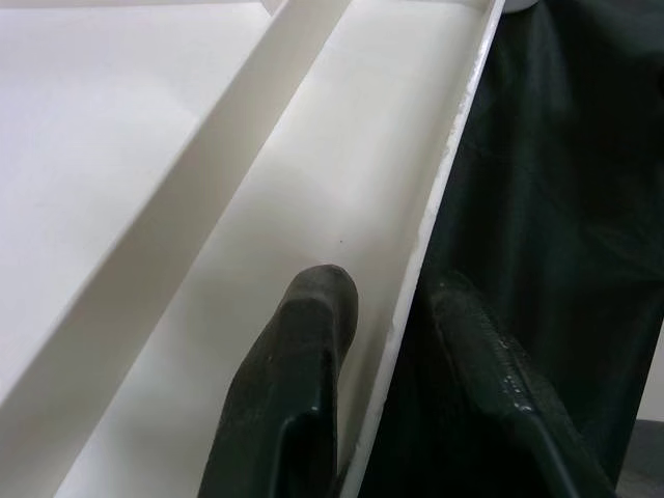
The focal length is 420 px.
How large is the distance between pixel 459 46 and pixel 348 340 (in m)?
0.138

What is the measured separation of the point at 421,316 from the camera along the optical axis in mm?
77

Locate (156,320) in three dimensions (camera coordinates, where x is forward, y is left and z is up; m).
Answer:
(0.116, 0.050, -0.020)

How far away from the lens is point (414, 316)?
8.0 centimetres

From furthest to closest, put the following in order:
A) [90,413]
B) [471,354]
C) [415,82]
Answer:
1. [415,82]
2. [90,413]
3. [471,354]

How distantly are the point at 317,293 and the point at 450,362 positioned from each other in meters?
0.025

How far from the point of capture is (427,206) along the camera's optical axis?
9.4 centimetres

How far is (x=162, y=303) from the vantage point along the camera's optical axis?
0.117 meters

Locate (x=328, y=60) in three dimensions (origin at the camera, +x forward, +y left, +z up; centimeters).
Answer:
(16.9, 0.3, 7.6)

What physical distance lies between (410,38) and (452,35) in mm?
17

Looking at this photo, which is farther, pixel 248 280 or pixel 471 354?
pixel 248 280

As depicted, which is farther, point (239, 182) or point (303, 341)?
point (239, 182)

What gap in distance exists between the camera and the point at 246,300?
0.120 metres

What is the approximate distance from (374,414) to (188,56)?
16.4 cm

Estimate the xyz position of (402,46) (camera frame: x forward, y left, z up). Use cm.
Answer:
(17.1, -2.7, 8.3)

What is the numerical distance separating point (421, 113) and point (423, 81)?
1.7 centimetres

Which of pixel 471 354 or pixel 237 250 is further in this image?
pixel 237 250

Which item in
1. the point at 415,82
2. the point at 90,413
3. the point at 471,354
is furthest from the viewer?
the point at 415,82

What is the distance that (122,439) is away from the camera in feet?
0.345

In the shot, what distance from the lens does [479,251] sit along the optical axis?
4.51 inches

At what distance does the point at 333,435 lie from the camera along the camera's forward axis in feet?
0.193

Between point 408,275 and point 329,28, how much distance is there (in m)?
0.133

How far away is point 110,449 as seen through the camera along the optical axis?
10.4cm
